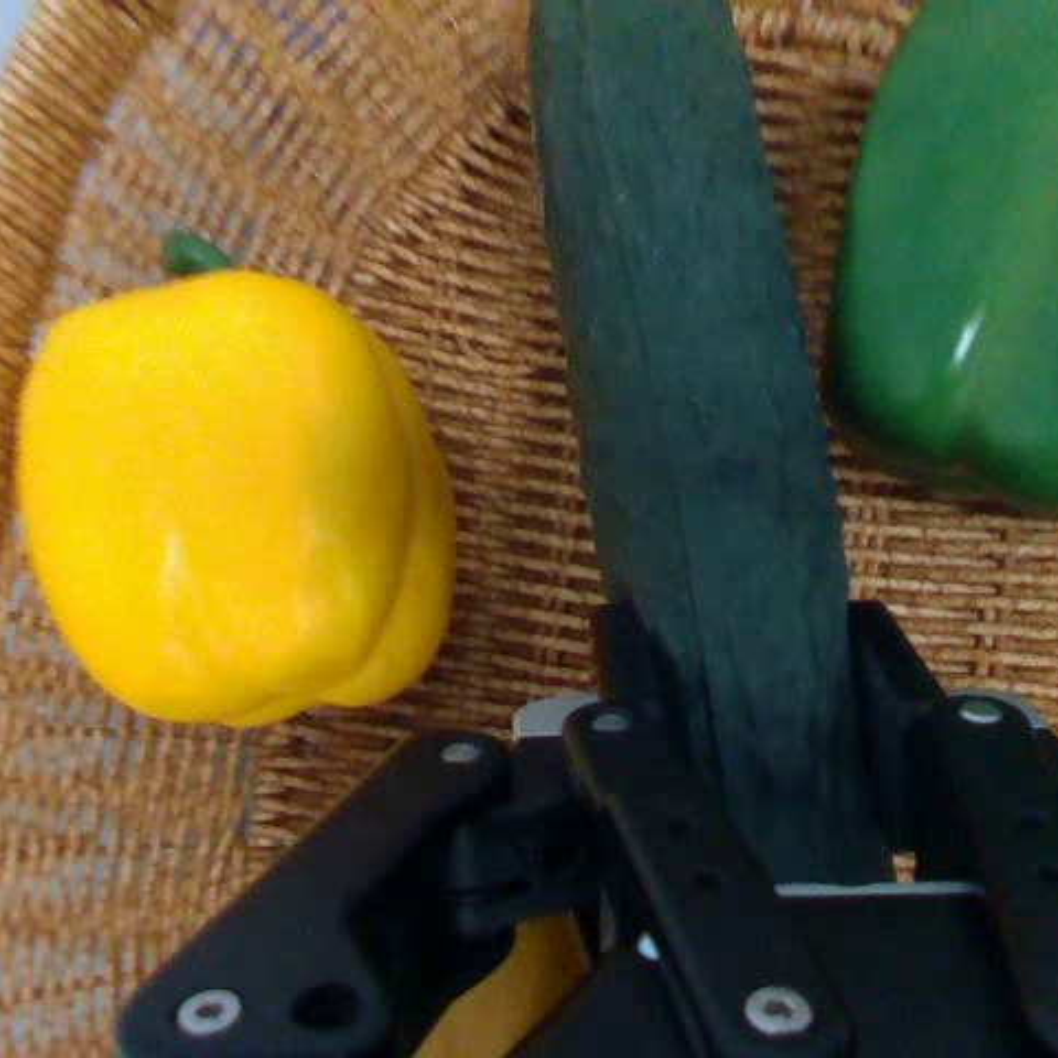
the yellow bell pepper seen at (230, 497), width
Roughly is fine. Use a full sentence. A grasp on the yellow bell pepper seen at (230, 497) requires a jaw opening of about 8 cm.
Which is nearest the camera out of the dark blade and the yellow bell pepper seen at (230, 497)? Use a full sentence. Between the dark blade and the yellow bell pepper seen at (230, 497), the one more in the foreground is the dark blade.
